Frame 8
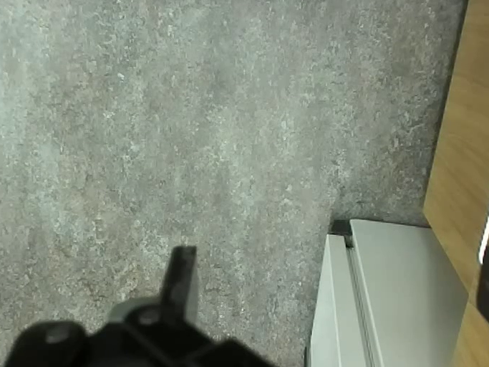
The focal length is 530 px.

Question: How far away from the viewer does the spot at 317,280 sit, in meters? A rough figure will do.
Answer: 1.3

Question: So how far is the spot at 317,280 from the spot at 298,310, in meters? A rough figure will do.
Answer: 0.1

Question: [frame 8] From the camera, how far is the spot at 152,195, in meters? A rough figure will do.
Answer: 1.3

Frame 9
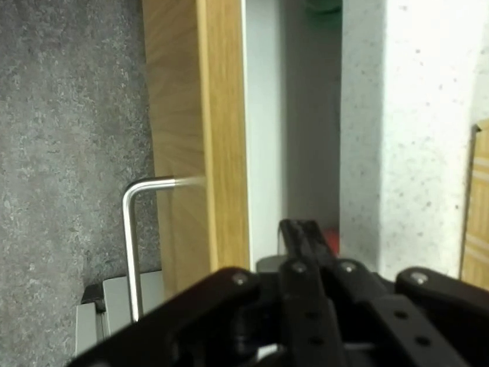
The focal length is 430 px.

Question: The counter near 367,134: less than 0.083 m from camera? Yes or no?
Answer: no

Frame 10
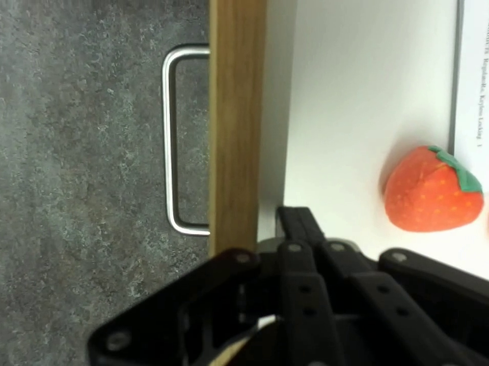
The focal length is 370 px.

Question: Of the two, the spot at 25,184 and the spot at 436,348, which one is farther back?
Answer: spot at 25,184

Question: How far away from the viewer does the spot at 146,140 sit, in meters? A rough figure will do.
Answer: 1.0

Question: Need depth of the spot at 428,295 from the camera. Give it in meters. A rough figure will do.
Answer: 0.1

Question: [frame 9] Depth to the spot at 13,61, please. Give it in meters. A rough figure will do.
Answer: 0.9

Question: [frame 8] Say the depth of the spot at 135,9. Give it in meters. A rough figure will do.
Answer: 1.2

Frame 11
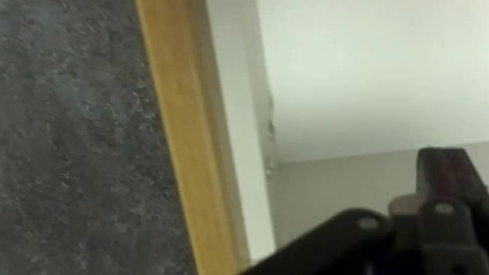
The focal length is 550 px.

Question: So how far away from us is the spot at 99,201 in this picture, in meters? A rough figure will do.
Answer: 1.3

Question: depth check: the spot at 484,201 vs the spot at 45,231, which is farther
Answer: spot at 45,231

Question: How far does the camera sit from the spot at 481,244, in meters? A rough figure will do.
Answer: 0.1

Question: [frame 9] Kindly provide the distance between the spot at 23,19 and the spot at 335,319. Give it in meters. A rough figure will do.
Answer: 1.0

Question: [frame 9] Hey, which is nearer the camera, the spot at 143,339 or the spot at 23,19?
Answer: spot at 143,339

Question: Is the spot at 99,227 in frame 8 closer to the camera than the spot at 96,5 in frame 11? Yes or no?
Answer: no

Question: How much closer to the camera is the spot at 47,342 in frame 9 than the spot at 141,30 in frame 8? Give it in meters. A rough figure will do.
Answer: 0.2

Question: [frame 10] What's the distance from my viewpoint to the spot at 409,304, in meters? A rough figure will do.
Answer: 0.1

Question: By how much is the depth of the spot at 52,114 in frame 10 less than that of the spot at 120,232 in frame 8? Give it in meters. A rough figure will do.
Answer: 0.4

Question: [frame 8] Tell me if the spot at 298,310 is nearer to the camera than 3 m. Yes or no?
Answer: yes

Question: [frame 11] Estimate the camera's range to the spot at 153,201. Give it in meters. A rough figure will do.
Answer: 1.3

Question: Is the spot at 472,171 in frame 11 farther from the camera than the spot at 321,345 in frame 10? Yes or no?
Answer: yes

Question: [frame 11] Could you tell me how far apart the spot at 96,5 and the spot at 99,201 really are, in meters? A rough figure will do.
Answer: 0.4

